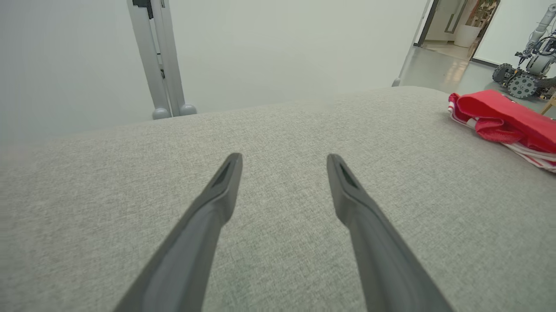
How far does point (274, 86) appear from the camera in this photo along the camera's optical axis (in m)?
0.699

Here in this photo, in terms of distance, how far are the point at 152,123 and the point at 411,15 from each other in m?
1.013

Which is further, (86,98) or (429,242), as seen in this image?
(86,98)

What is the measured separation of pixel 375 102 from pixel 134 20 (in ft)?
1.711

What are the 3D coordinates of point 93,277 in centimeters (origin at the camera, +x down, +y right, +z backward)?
(7.0, -10.0, -10.9)

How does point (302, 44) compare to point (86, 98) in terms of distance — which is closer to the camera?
point (86, 98)

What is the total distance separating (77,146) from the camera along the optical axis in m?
0.205

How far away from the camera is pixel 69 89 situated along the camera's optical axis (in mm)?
443

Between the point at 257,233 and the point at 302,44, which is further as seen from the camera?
the point at 302,44

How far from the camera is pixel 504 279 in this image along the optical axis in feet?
0.416

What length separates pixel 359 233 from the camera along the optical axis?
0.222ft

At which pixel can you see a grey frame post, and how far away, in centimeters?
[148,60], 49.3 centimeters

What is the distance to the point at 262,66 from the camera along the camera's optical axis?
0.637 m

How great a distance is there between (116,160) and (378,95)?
421mm

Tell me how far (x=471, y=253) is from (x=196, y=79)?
24.16 inches

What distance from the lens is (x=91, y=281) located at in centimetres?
10.7

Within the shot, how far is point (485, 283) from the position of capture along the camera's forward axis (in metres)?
0.124

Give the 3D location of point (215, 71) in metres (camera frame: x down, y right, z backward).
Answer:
(-0.212, -0.171, -0.580)
